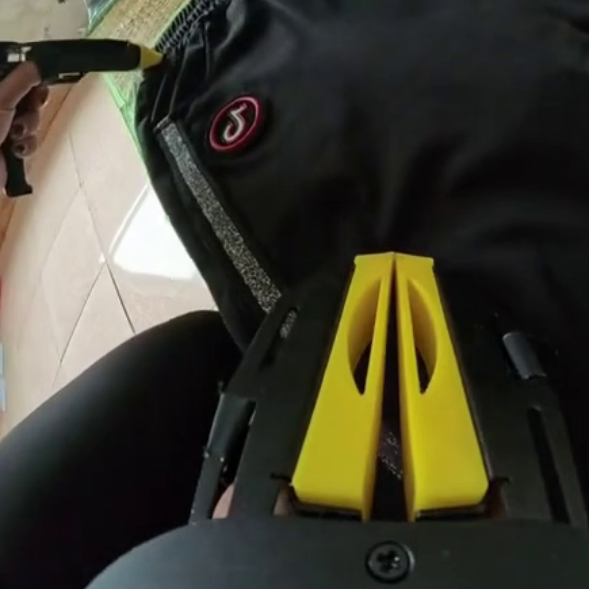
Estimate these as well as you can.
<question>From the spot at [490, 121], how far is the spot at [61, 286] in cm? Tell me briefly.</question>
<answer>About 196.4 cm.</answer>
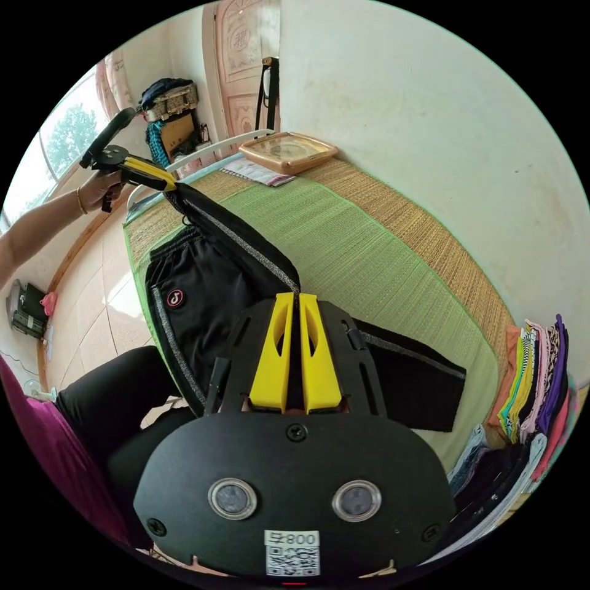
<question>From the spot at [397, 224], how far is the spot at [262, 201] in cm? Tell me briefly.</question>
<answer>About 46.9 cm.</answer>
